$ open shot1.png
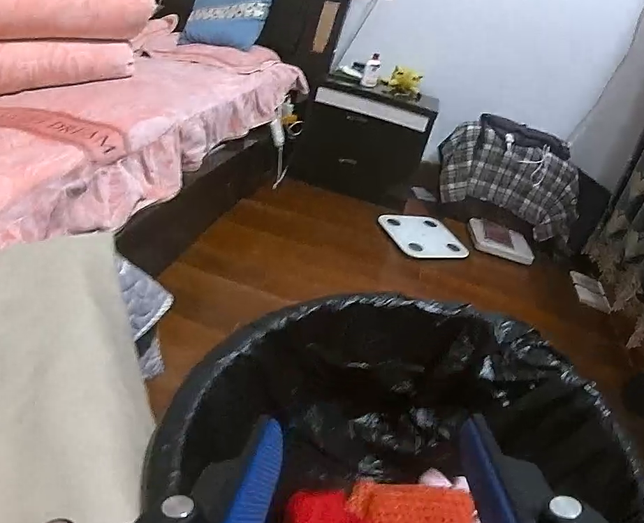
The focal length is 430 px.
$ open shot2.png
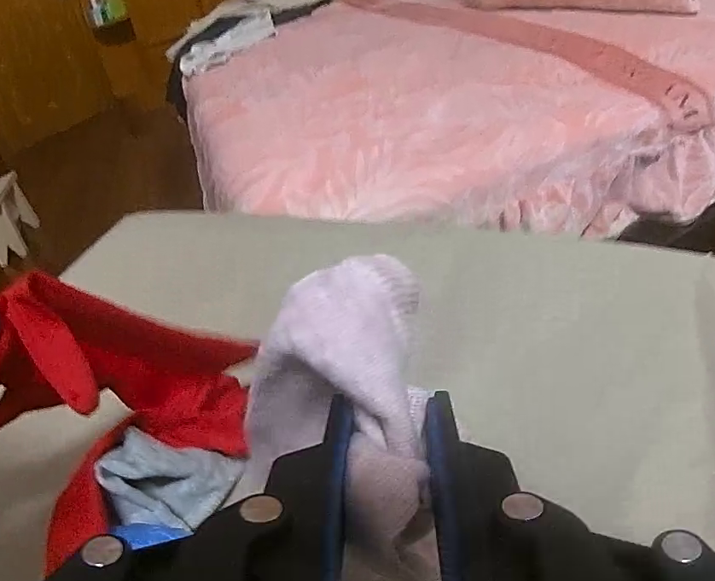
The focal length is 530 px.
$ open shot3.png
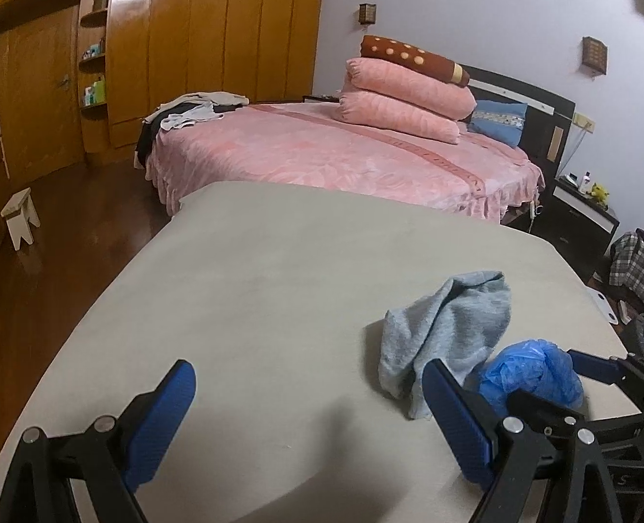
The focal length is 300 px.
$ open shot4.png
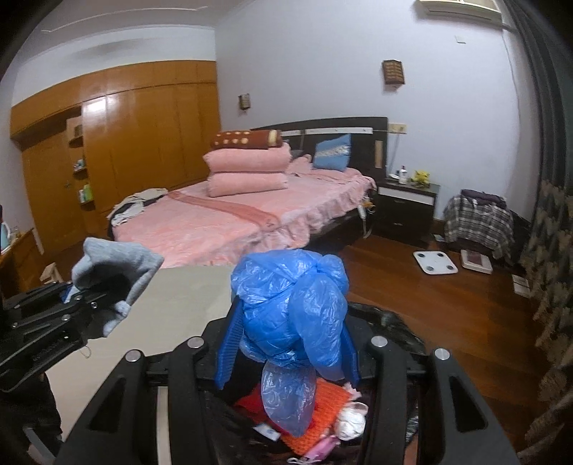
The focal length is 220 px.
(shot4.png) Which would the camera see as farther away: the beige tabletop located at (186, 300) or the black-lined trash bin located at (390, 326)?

The farther one is the beige tabletop.

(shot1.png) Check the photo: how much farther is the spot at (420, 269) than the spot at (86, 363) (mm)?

Roughly 1192 millimeters farther from the camera.

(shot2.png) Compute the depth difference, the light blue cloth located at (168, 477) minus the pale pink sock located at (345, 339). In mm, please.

Around 122 millimeters, I think.

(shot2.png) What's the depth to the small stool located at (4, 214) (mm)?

Roughly 1697 millimeters from the viewpoint.

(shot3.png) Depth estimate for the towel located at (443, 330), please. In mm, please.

164 millimeters, roughly.

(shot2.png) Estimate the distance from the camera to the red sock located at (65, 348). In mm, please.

The red sock located at (65, 348) sits about 181 millimeters away.

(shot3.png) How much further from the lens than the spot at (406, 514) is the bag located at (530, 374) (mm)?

Looks like 40 millimeters.

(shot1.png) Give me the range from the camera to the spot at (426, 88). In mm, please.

Depth: 1869 millimeters.

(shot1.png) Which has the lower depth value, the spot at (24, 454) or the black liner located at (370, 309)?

The closer one is the spot at (24, 454).

